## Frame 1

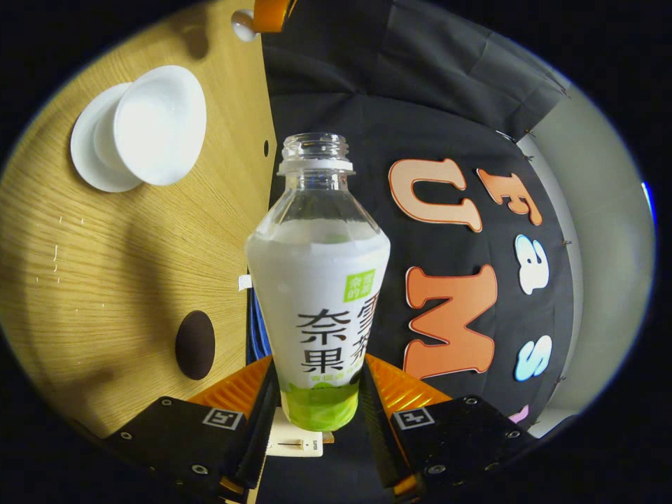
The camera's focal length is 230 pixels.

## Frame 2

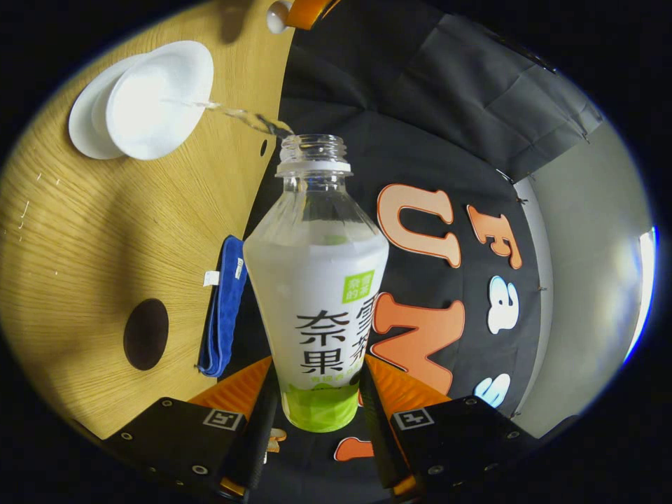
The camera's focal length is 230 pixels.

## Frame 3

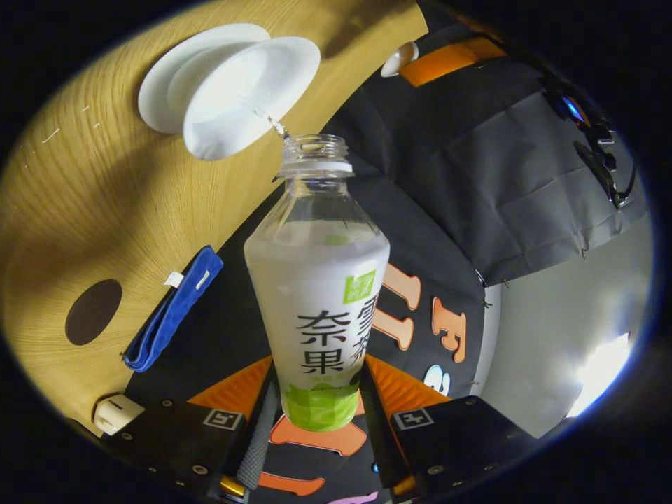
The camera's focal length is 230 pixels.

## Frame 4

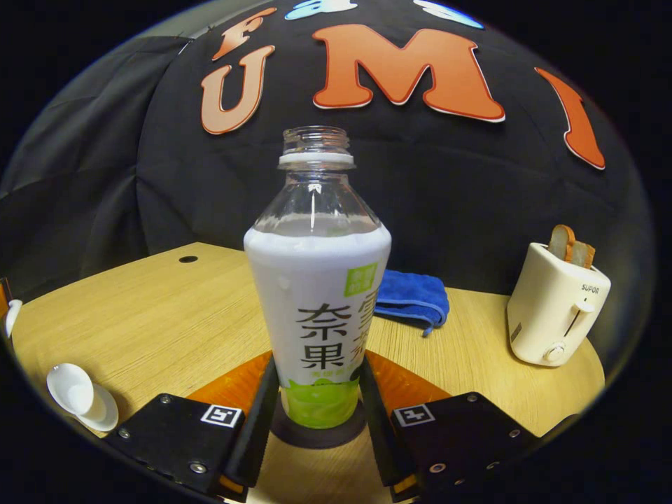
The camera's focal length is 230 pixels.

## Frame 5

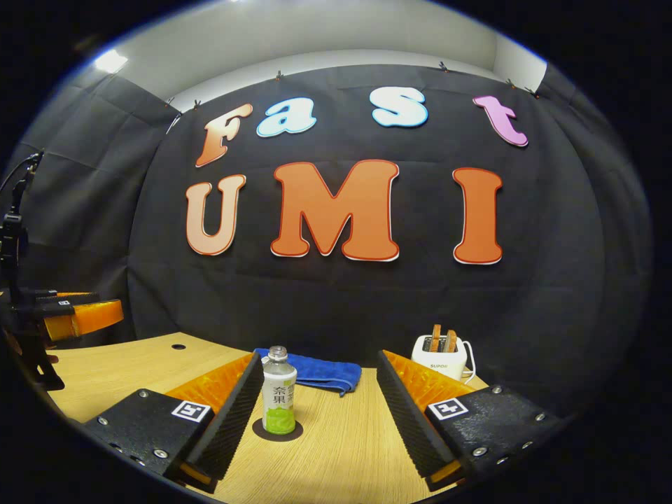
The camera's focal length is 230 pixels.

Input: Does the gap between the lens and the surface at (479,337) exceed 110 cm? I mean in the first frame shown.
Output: no
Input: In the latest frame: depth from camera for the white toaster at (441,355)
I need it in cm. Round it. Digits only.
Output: 34
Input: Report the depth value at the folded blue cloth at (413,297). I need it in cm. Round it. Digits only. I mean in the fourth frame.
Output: 31
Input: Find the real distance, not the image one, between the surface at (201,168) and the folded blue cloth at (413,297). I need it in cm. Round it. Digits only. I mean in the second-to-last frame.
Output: 58
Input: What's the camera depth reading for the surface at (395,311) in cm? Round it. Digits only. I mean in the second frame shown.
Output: 52
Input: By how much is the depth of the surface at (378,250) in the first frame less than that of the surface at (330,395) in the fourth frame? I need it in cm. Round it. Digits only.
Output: 2
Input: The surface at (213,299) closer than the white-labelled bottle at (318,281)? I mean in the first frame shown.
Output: no
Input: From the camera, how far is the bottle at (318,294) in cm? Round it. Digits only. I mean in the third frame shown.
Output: 7
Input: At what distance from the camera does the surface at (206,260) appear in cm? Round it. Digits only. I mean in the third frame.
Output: 42
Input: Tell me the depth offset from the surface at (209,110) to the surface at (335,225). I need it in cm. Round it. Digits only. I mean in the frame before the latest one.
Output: -33
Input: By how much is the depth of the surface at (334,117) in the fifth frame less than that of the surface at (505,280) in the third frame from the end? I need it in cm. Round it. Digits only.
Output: 60
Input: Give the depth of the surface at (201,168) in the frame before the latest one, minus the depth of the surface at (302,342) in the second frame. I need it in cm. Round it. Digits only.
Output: 38
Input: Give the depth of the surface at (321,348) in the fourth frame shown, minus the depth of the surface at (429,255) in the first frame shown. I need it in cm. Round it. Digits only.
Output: -46
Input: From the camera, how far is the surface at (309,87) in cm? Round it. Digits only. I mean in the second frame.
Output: 57
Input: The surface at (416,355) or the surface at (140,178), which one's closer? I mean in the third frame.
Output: surface at (140,178)
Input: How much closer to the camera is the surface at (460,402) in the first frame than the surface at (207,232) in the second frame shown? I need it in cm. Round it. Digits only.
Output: 26
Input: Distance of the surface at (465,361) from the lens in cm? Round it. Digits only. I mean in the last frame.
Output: 32
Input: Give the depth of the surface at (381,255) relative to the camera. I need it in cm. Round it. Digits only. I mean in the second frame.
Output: 8
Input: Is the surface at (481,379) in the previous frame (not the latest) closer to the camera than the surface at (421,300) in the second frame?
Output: yes
